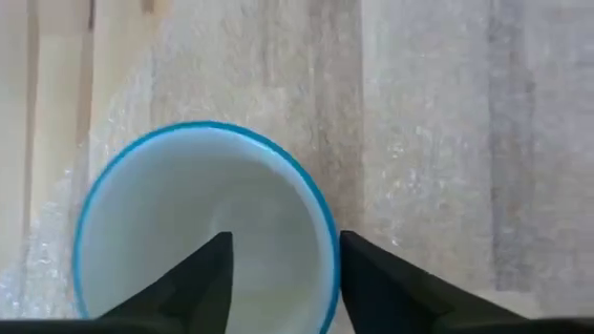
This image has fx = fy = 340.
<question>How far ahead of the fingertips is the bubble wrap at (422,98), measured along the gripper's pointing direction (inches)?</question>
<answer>approximately 4.2 in</answer>
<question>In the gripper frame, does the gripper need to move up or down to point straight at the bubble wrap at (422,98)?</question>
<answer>up</answer>
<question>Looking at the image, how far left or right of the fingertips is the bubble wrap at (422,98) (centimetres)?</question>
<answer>8.5 cm to the right</answer>
